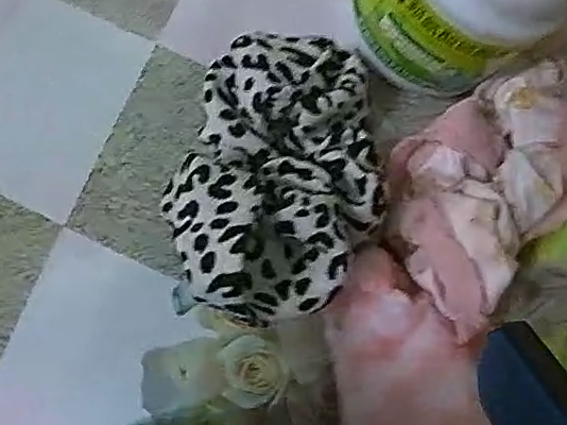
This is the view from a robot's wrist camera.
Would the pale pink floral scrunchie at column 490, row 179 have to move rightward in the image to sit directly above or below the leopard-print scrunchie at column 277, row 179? No
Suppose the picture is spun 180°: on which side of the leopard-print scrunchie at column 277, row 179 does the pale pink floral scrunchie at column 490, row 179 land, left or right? Left
